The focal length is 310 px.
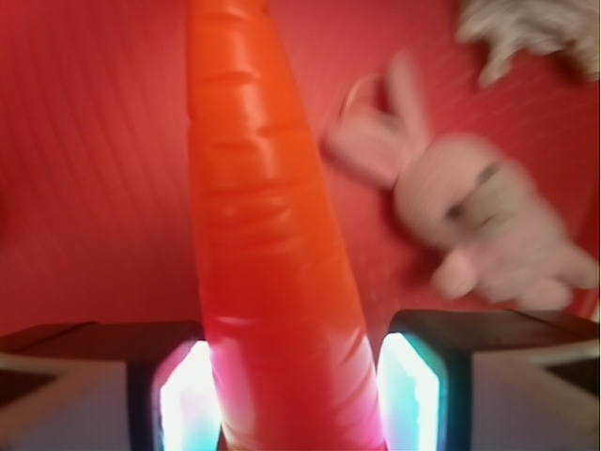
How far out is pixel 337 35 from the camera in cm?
11.6

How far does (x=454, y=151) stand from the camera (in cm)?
10.9

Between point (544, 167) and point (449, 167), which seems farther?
point (544, 167)

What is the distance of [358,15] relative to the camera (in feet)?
0.380

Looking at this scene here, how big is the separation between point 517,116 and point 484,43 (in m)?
0.035

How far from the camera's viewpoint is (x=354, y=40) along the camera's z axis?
117 millimetres

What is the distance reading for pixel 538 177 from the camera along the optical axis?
136mm

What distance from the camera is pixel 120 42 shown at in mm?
108

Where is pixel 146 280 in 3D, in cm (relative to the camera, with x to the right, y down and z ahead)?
(-5.5, 2.0, 12.3)

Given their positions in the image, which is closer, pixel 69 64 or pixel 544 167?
pixel 69 64

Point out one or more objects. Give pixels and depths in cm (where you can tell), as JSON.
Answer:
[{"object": "bunny", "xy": [470, 215], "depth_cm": 10.6}, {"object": "paper", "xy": [535, 33], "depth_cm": 11.7}, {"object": "carrot", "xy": [268, 245]}, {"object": "tray", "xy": [94, 169], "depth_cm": 11.4}]

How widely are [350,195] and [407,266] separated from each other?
1.60 inches

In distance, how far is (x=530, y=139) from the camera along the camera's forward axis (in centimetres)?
13.2

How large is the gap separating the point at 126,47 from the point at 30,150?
5.3cm

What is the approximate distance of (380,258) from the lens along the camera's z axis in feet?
0.433

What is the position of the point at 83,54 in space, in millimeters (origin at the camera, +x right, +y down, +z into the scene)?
(-75, -65, 107)

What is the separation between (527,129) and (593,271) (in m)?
0.069
